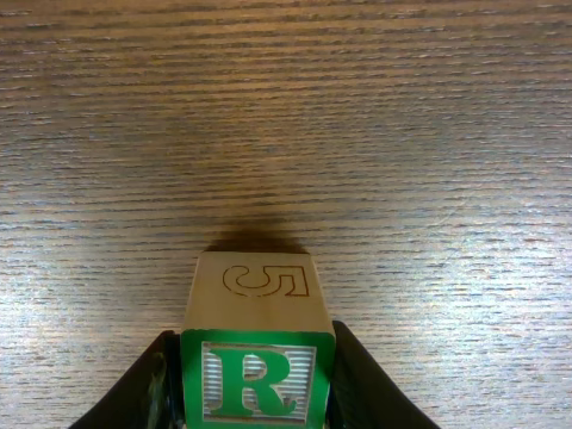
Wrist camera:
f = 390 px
Estimate depth: the wooden cube. (Unit: meters)
=> 0.073
how much do i slide the jaws over and up or down so they're lined up on the wooden cube
(Unit: meters) Count right and up as positive.
=> 0.004, 0.020
